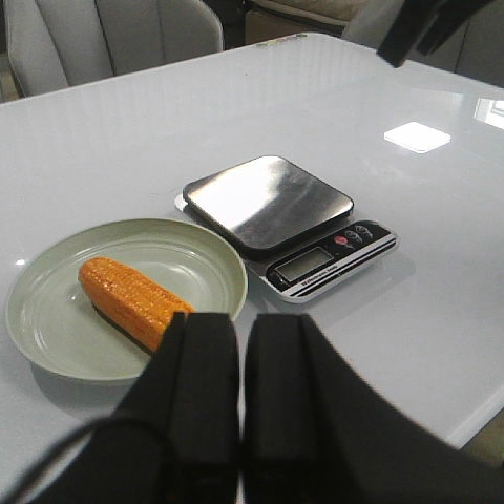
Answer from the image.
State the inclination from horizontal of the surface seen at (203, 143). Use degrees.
0 degrees.
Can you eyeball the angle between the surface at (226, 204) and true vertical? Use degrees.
90 degrees.
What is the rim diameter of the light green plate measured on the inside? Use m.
0.185 m.
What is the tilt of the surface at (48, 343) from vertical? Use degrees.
75 degrees.
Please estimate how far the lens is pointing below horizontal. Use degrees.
38 degrees.
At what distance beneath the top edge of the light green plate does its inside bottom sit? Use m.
0.022 m.
